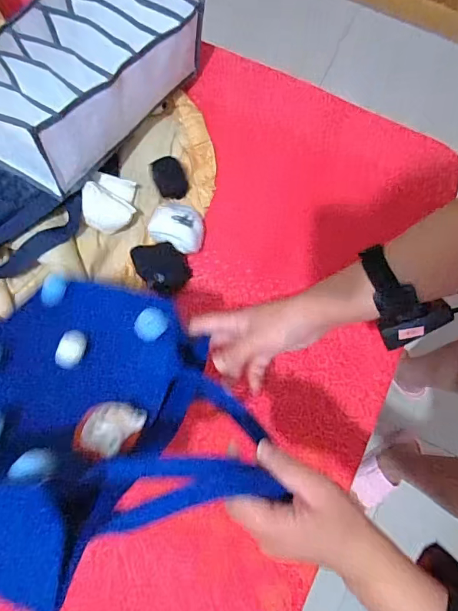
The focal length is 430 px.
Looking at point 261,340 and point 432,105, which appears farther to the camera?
point 432,105

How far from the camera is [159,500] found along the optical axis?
29.7 centimetres

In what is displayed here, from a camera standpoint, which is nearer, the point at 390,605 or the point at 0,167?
the point at 390,605

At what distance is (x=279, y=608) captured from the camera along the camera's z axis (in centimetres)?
57.2

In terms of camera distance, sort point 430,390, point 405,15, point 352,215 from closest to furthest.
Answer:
point 352,215 → point 430,390 → point 405,15

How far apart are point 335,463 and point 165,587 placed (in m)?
0.287

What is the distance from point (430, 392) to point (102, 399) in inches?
32.54

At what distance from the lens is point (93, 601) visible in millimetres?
579

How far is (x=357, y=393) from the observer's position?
0.641m

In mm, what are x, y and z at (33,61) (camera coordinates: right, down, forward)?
(-270, -337, 592)

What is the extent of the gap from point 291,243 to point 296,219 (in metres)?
0.045

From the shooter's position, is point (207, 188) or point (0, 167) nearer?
point (0, 167)

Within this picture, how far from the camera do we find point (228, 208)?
2.371 feet

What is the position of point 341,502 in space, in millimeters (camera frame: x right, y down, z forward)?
(80, 141, 308)

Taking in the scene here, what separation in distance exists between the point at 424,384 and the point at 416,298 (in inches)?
27.28

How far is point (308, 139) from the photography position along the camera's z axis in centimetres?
74.5

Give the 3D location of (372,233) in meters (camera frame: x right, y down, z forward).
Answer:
(0.234, -0.117, 0.698)

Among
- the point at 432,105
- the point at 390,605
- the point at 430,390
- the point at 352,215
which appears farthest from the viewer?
the point at 432,105

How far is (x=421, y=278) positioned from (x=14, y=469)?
0.356m

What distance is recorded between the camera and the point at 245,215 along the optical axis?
721 mm

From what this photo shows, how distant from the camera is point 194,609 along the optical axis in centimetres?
57.4

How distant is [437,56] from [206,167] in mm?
1535

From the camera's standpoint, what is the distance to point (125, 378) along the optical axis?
1.394 feet
